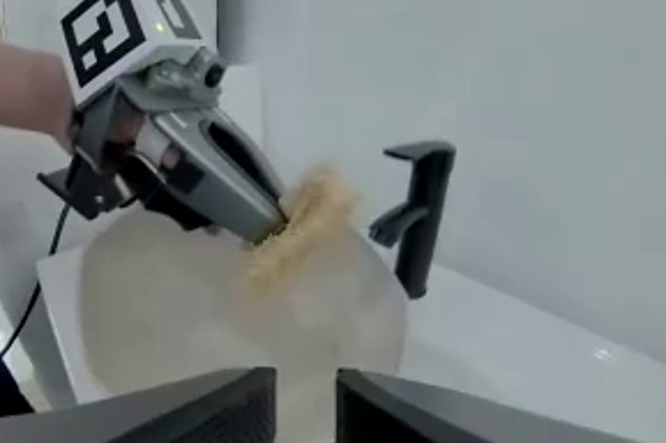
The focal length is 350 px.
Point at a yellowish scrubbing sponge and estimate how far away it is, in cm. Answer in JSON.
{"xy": [321, 204], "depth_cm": 20.3}
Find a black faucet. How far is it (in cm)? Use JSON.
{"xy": [429, 183], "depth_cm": 33.6}
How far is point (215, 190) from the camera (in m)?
0.197
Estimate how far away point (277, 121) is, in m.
0.617
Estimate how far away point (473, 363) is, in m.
0.315
